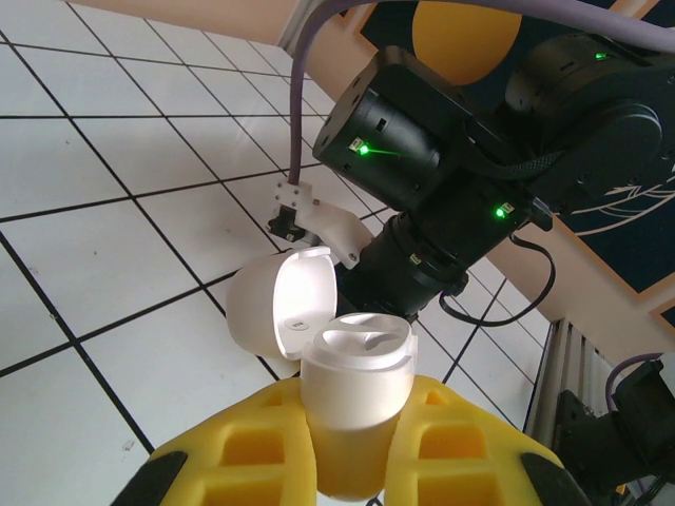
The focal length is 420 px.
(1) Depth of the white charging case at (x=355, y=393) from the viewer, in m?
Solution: Close to 0.071 meters.
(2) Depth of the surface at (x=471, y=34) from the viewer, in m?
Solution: Close to 0.679 meters.
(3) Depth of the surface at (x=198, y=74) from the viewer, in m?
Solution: Close to 0.549 meters.
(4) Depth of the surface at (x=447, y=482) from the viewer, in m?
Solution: Close to 0.058 meters.
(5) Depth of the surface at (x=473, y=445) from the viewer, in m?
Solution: Close to 0.070 meters.
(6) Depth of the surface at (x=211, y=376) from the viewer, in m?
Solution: Close to 0.285 meters.
